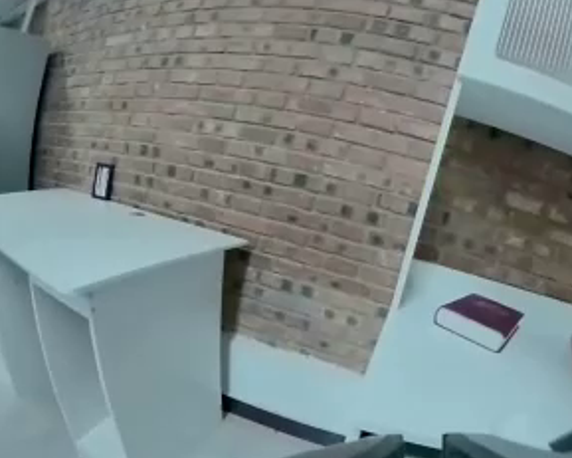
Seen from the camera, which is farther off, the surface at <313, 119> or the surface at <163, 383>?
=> the surface at <313, 119>
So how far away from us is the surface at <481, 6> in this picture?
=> ~18.2 inches
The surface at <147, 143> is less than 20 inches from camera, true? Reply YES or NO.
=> NO
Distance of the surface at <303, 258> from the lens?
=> ~40.5 inches
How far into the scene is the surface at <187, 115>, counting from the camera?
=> ~47.0 inches
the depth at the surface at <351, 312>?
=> ~38.3 inches
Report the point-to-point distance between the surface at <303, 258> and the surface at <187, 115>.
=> ~27.7 inches
